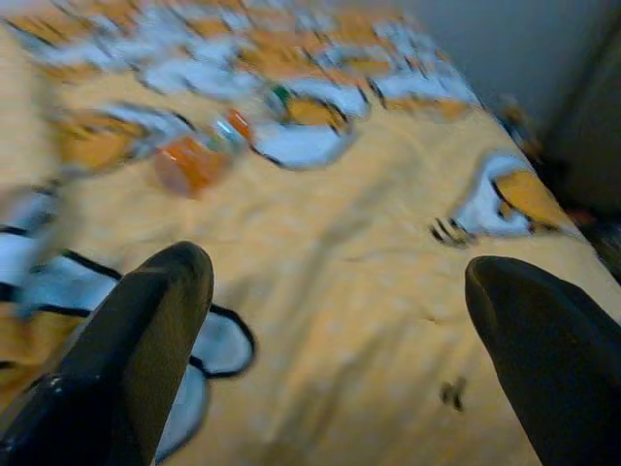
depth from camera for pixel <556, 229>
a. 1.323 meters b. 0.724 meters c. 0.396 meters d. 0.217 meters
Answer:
c
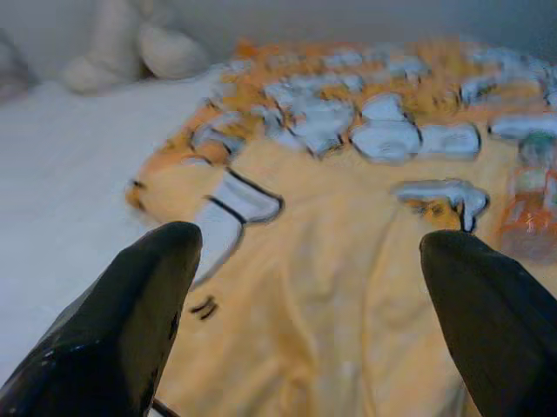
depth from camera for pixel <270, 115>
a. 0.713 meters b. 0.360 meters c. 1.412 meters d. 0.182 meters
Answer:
a
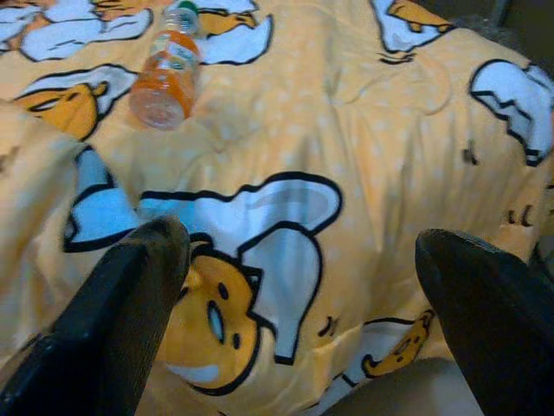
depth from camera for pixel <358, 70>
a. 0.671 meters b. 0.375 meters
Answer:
b
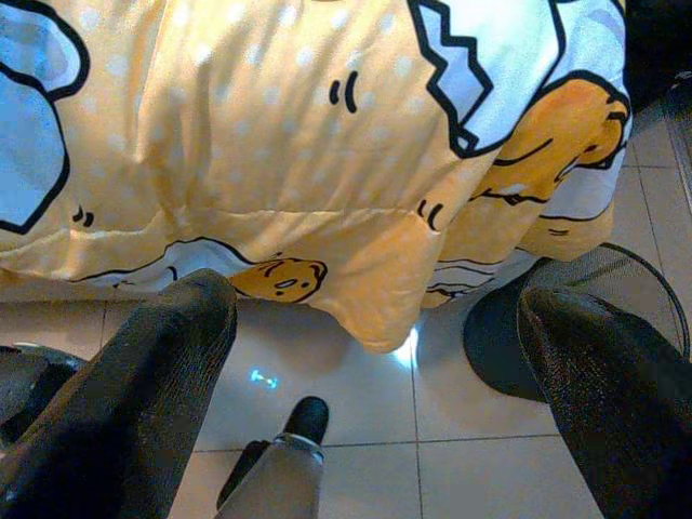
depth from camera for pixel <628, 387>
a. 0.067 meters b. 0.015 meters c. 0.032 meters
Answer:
a
